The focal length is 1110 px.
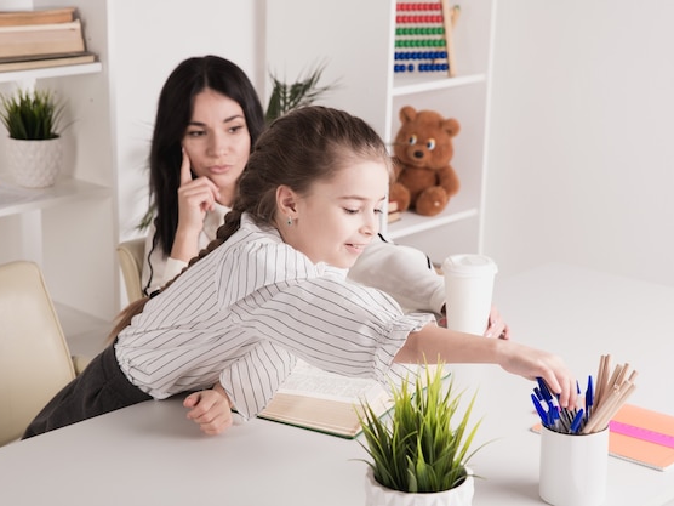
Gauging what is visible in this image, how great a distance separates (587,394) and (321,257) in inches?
17.7

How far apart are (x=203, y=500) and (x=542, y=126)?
293 centimetres

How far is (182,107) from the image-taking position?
8.69ft

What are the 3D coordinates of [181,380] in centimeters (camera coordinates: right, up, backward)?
(-25, -20, -177)

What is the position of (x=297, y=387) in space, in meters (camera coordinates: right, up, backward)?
(-0.06, -0.22, -1.79)

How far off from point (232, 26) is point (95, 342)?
3.70ft

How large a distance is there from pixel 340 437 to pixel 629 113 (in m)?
2.55

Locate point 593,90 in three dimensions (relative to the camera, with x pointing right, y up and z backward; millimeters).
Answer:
(907, 574, -3928)

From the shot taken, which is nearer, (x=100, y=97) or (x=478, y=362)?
(x=478, y=362)

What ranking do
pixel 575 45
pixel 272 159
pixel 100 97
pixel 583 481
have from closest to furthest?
pixel 583 481 → pixel 272 159 → pixel 100 97 → pixel 575 45

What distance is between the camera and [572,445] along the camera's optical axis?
1419mm

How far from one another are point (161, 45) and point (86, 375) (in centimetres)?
171

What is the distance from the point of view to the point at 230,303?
5.17 feet

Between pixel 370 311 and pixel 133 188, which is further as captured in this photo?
pixel 133 188

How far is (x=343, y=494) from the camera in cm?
146

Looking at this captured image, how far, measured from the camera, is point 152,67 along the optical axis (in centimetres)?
335

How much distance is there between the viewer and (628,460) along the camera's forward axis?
157cm

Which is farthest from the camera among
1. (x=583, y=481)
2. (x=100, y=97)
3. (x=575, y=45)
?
(x=575, y=45)

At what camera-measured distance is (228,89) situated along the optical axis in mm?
2663

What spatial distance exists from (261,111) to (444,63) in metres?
1.09

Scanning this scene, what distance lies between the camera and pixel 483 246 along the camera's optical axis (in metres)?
4.39

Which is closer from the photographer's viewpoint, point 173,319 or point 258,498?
point 258,498

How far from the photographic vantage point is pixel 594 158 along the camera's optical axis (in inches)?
156
